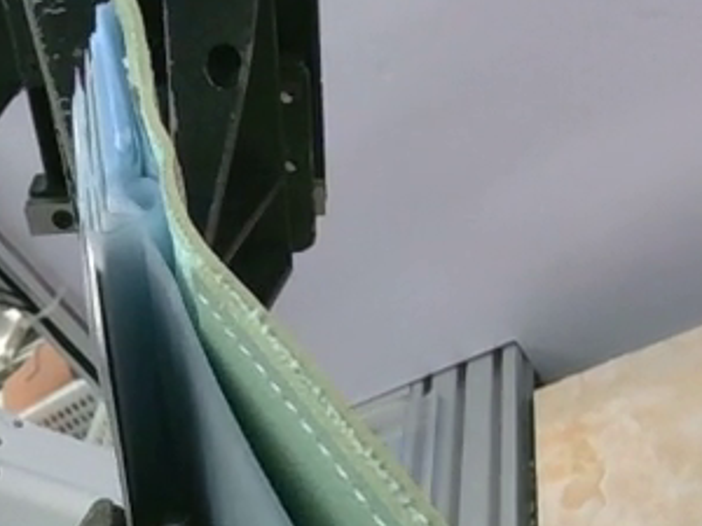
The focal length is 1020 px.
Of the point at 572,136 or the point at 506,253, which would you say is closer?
the point at 572,136

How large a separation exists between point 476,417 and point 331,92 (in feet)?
0.824

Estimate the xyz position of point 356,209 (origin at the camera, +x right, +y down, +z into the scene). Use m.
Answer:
(0.001, -0.037, 0.742)

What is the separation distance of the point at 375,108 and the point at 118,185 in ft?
1.912

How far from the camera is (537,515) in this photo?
64.1 centimetres

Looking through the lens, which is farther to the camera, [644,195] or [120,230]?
[644,195]

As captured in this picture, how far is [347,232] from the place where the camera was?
754mm

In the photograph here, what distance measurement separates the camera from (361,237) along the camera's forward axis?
29.68 inches

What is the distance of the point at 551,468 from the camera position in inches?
26.16

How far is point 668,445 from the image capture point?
62.7cm

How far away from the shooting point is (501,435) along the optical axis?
71.5 cm

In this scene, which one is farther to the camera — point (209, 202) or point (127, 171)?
point (209, 202)

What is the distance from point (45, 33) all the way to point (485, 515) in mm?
519

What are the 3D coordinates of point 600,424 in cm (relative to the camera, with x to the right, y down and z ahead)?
(15.5, 10.4, 67.3)

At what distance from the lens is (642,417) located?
0.656m

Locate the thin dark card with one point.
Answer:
[129, 424]

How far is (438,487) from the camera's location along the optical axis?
0.709 metres

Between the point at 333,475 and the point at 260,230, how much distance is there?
0.144 meters
